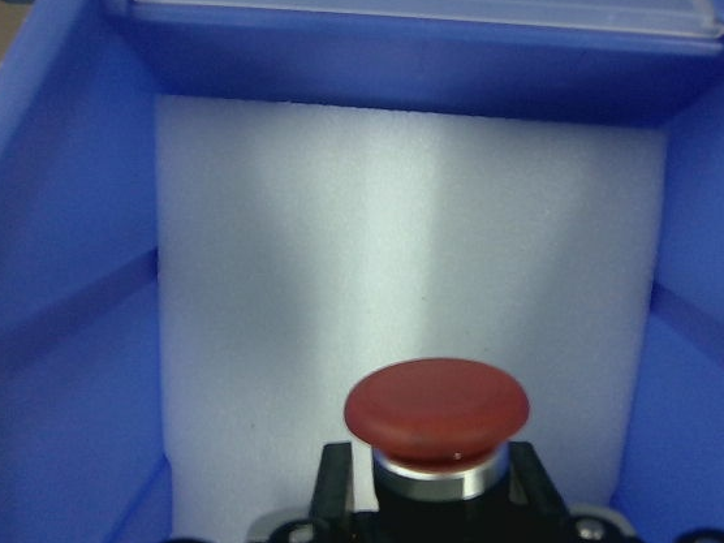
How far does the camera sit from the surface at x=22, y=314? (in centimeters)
It's roughly 14.3 centimeters from the lens.

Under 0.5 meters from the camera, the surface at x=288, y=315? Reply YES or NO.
YES

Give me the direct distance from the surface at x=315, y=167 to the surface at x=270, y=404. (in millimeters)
I'd say 91 millimeters.

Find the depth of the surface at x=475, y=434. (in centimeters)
Maybe 12.5 centimeters.

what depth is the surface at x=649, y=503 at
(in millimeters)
Its depth is about 209 millimeters.

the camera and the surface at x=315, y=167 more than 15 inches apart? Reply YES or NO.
NO

